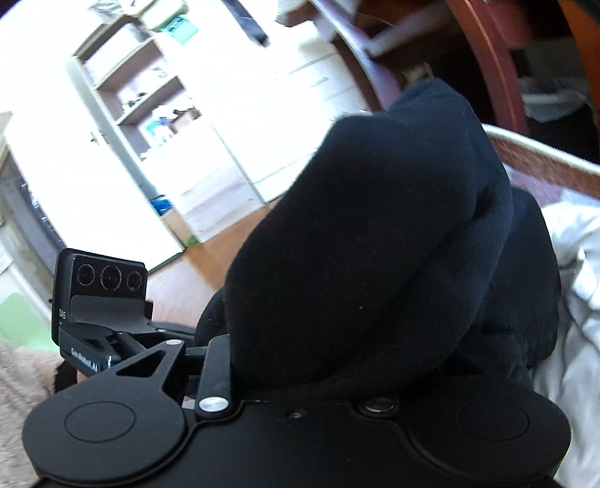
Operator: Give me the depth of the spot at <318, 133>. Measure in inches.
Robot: 51.5 inches.
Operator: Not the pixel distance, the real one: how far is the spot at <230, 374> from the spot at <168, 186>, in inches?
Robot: 58.6 inches.
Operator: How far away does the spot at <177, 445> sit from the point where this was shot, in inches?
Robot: 1.7 inches.
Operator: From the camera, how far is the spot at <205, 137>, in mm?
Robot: 1250 millimetres.
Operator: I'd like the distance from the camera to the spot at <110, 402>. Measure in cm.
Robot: 4.9 centimetres.
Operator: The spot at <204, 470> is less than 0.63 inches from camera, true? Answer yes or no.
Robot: No.
